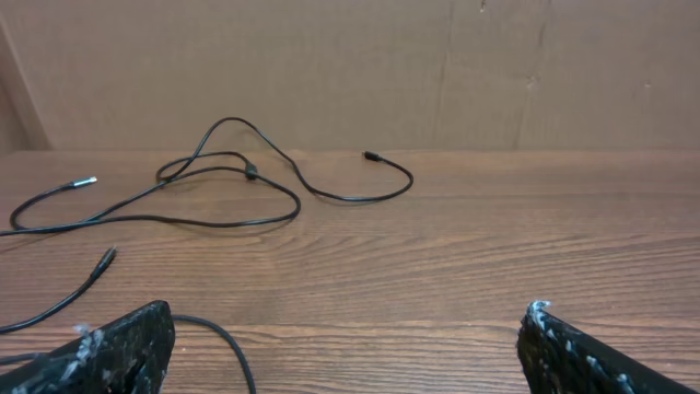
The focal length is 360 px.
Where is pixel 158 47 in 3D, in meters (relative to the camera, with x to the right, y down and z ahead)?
(-0.296, -0.229, 0.539)

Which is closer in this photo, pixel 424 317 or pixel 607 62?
pixel 424 317

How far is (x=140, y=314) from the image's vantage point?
0.268 feet

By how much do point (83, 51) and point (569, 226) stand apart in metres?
0.731

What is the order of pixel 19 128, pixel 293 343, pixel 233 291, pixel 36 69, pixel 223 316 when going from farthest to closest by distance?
pixel 19 128 > pixel 36 69 > pixel 233 291 > pixel 223 316 > pixel 293 343

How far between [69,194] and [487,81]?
64.3 cm

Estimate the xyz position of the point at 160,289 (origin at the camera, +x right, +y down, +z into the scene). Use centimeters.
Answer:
(-17.9, 8.6, 33.2)

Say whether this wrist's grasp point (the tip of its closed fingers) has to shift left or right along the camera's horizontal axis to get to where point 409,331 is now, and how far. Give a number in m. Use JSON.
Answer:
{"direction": "right", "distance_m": 0.049}

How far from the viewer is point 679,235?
40.8cm

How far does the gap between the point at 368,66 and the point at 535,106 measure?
0.956 feet

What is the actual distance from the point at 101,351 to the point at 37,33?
681mm

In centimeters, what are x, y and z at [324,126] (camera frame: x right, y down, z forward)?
(-4.6, -12.1, 60.4)

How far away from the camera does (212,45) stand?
540 millimetres

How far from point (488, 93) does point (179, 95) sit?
50.5 cm

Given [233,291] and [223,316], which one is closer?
[223,316]

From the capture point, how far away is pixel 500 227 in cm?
42.1

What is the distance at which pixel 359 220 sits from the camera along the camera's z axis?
1.415ft

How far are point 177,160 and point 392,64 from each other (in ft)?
1.241

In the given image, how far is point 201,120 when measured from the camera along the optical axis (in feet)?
1.951

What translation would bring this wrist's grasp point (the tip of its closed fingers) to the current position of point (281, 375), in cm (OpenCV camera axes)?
(-5.0, 9.6, 16.2)

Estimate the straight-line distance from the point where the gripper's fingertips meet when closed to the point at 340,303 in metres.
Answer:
0.231

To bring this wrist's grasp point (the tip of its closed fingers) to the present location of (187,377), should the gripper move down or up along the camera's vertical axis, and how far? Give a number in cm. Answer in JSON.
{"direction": "down", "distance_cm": 9.7}

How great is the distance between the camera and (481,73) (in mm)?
569

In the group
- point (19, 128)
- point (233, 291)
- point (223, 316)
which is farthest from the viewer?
point (19, 128)

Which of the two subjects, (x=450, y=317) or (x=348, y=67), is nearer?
(x=450, y=317)

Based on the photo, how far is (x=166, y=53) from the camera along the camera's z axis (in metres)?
0.544

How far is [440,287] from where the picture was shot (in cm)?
33.6
